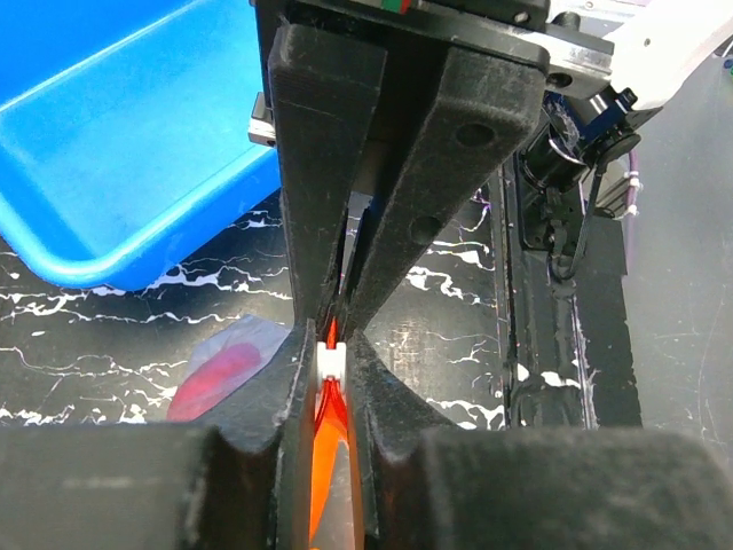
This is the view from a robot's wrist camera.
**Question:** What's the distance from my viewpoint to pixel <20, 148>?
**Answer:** About 45.4 centimetres

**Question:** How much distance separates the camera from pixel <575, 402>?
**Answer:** About 46.5 centimetres

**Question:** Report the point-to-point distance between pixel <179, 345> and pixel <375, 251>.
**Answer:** About 33.5 centimetres

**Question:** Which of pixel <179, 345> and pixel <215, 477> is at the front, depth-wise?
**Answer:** Pixel <215, 477>

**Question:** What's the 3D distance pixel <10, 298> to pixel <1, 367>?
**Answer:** About 6.0 centimetres

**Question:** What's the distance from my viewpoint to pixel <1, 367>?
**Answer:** About 38.6 centimetres

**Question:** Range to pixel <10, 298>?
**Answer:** About 40.7 centimetres

